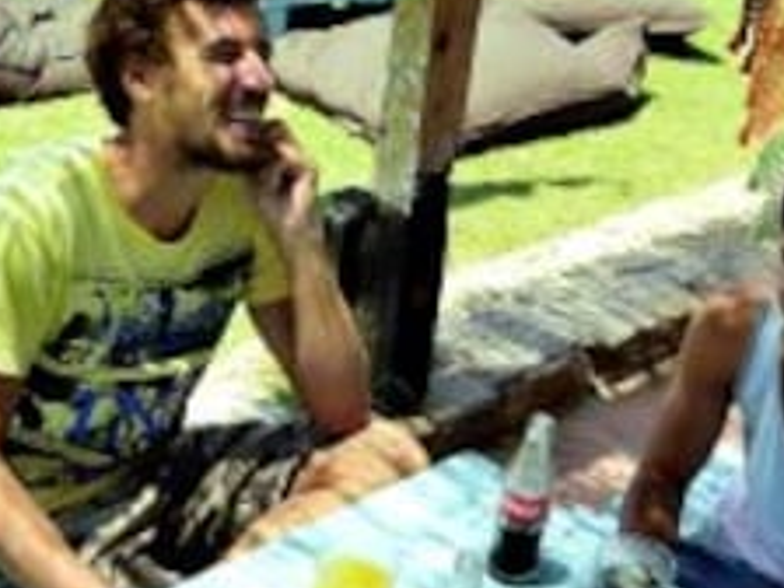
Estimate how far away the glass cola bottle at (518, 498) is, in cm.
184.7
